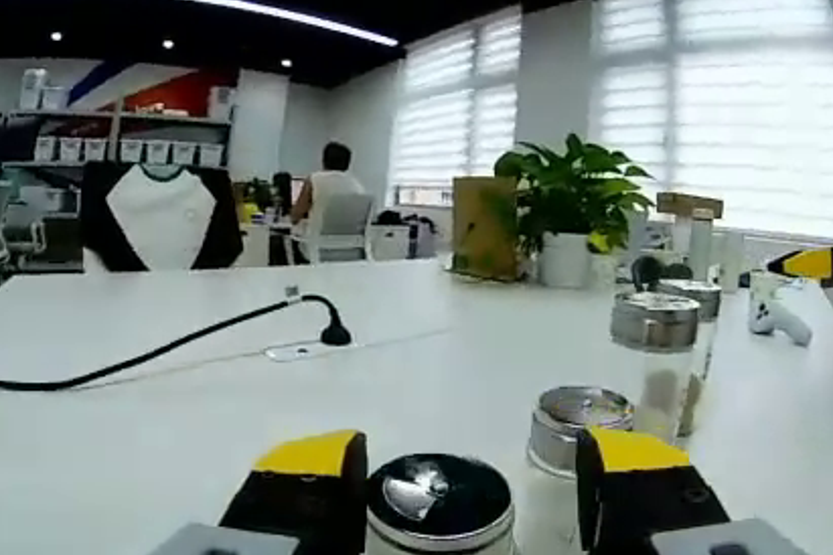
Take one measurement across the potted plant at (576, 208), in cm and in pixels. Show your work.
Real size: about 33.2 cm
Edge pixels: (516, 148), (615, 247)
Size in pixels = sqrt((615 - 516)^2 + (247 - 148)^2) = 140 px
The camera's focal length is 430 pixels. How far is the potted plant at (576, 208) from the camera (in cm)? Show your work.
Depth = focal length * real size / size in pixels = 430 * 33.2 / 140 = 102.0 cm
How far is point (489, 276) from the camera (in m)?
1.027
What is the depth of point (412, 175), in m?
4.103
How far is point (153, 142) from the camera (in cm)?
350.0
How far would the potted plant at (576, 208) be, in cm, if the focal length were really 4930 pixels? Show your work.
Depth = focal length * real size / size in pixels = 4930 * 33.2 / 140 = 1169.1 cm
